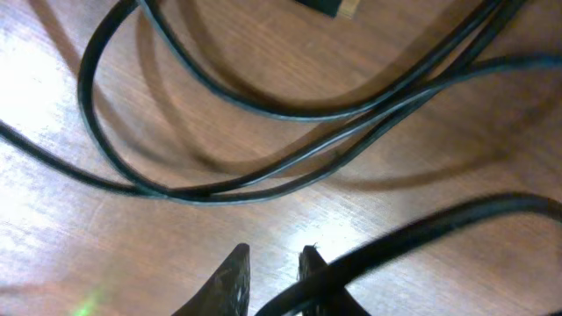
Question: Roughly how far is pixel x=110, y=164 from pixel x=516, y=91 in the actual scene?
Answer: 207 millimetres

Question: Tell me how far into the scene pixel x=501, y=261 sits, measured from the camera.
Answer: 177 millimetres

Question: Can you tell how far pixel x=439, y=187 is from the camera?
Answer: 156 millimetres

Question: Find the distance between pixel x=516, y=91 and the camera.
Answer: 133 millimetres

